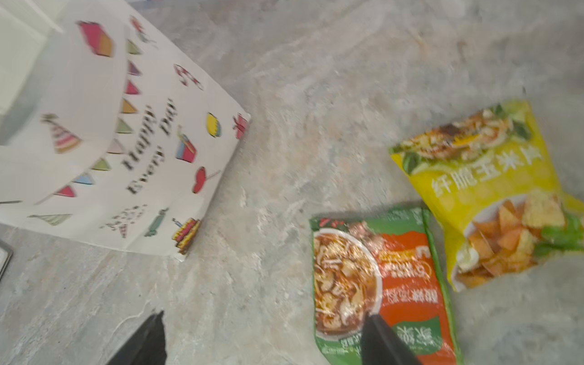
Input: How much distance lies between point [425, 65] and point [40, 267], point to point? Measure in cm. Digits only.
Output: 63.9
Input: depth of point [118, 283]
Measure in cm. Digits only.
Output: 42.0
Input: Estimate, in the real 3D scene, the distance from point [558, 34] to point [51, 301]. Measure in cm. Digits only.
Output: 72.8
Input: camera to point [558, 34] distance pls
Measure in cm. Digits only.
Output: 33.6
Input: Compared with point [40, 267], is point [425, 65] farther from the camera? (yes/no)
Output: no
Input: Guess how far point [559, 230] is from the lens. Measure in cm. Digits only.
Output: 26.0
Input: Say the depth of point [51, 301]. Measure in cm. Digits only.
Output: 44.9
